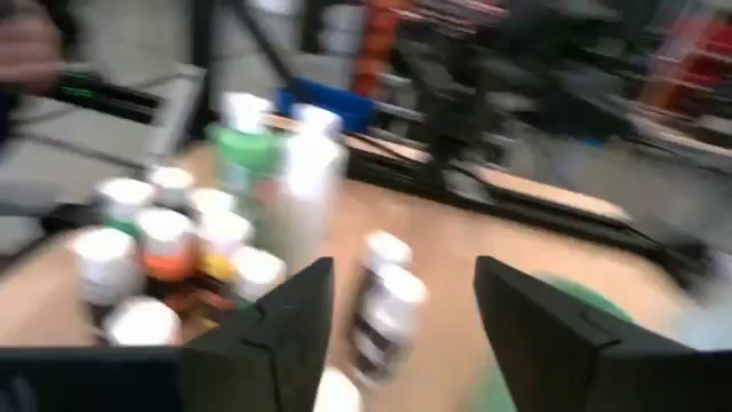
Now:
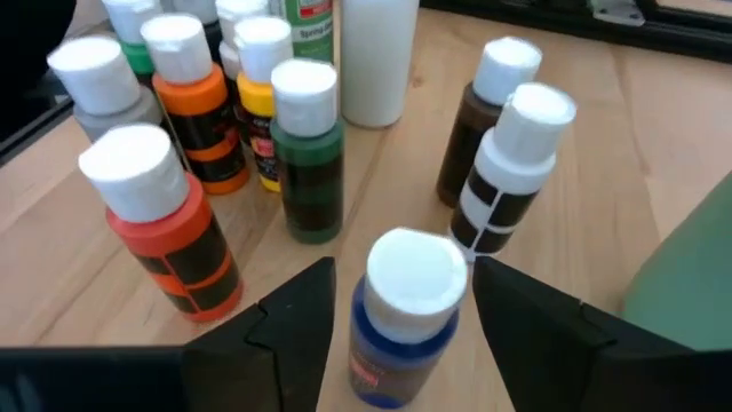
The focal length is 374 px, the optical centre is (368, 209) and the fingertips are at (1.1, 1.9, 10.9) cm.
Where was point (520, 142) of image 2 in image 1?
[395, 307]
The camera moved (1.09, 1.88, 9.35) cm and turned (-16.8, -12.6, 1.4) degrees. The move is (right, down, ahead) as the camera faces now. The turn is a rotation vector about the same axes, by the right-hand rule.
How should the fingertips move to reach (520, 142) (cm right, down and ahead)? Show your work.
Match in image 1: (395, 307)
Lens distortion: small
With the camera's turn undone = (395, 307) rotated by (16.8, 12.6, -1.4) degrees = (480, 195)
Shift in y = 195 − 142 = 53 px
Pixels from centre = 195 − 209 = -14 px
Depth = (focal length × move down − pixels from centre × move ahead) / shift = (374 × 1.88 − (-14) × 9.35) / 53 = (703.12 − (-130.9)) / 53 = 834.02 / 53 = 15.7 cm
Right of the camera = (x − centre x) × depth / focal length = (520 − 368) × 15.7 / 374 = 6.4 cm
Down from the camera = (y − centre y) × depth / focal length = (142 − 209) × 15.7 / 374 = -2.8 cm
From the fingertips = (right, down, depth) − fingertips = (6.4, -2.8, 15.7) − (1.1, 1.9, 10.9) = (5.3, -4.7, 4.8) cm
Is that point where the fingertips would close? no
